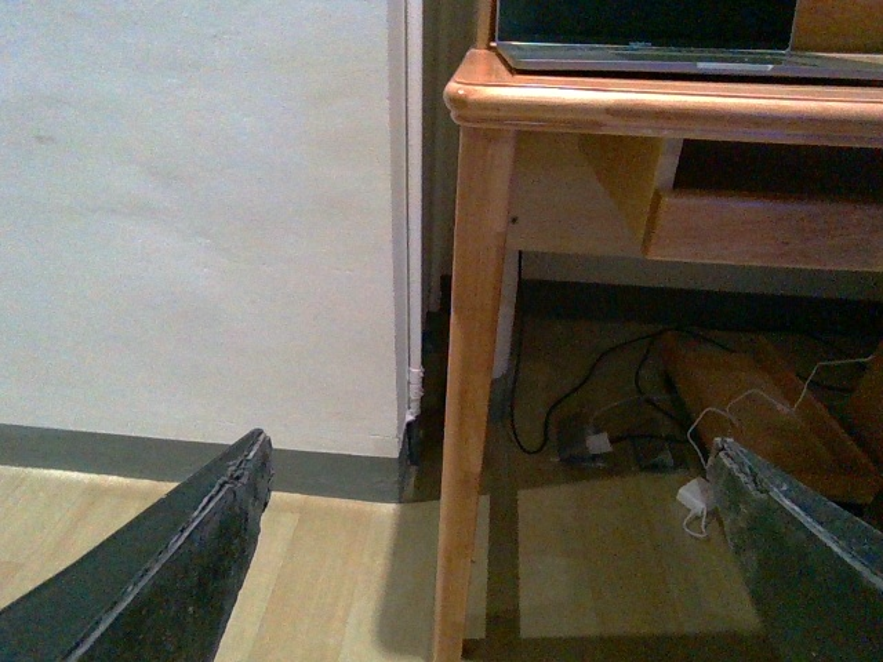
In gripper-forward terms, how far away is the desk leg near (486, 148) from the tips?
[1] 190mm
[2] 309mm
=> 2
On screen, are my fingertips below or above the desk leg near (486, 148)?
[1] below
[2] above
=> 1
